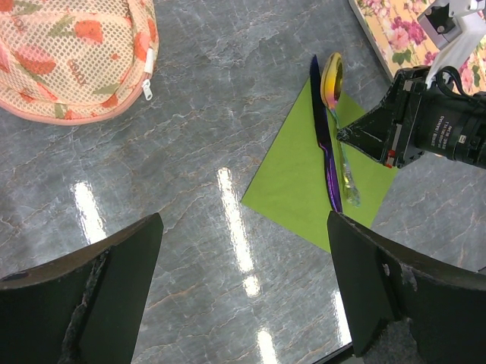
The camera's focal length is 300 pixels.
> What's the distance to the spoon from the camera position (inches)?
Estimated at 14.4 inches.
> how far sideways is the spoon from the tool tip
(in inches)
Looks like 4.2 inches to the right.
